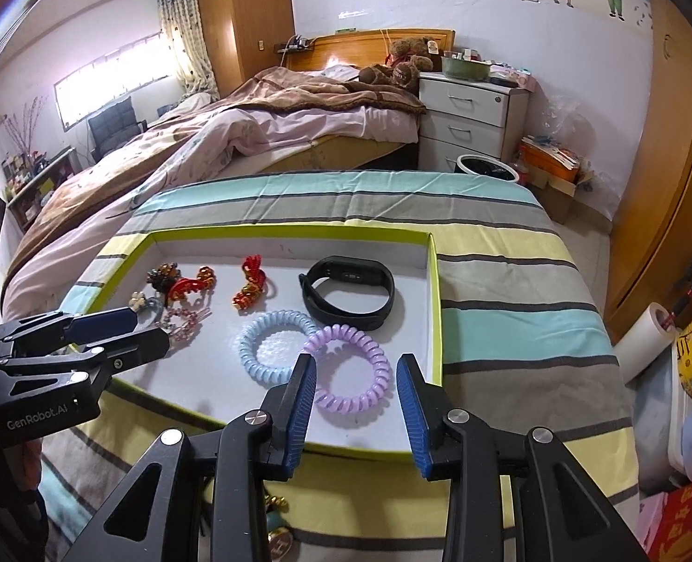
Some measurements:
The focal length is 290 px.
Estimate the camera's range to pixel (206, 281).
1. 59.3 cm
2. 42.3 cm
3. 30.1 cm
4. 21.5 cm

4

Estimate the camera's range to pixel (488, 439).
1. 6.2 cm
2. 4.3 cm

1

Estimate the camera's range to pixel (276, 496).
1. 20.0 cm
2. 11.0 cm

2

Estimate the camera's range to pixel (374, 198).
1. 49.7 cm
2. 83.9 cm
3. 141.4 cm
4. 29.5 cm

4

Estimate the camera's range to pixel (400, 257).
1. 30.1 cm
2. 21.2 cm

2

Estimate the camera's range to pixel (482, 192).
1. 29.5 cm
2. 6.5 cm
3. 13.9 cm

1

